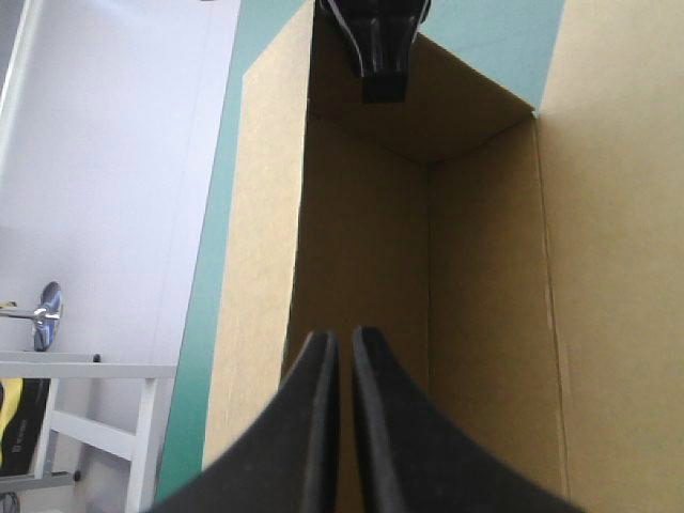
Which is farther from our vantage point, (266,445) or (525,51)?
(525,51)

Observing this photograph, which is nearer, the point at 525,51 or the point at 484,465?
the point at 484,465

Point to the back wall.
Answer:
(363, 234)

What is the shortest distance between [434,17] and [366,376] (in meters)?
0.470

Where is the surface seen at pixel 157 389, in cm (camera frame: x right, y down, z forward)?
(-48.9, 43.5, 144.7)

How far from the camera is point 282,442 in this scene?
74 mm

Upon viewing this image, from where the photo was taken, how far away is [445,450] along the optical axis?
0.233 ft

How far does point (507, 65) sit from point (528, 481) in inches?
16.31

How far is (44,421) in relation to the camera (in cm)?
194.8

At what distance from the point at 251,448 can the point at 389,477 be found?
0.020 meters

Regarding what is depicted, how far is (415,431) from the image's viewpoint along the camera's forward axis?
0.250 feet

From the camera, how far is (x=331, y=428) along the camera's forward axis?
3.62 inches

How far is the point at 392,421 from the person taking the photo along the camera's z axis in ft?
0.260

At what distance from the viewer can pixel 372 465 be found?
7.5cm

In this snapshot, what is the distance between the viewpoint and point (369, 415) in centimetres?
8.3

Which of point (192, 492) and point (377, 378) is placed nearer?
point (192, 492)

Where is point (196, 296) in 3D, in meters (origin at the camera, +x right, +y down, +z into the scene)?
(-0.178, 0.084, 0.667)
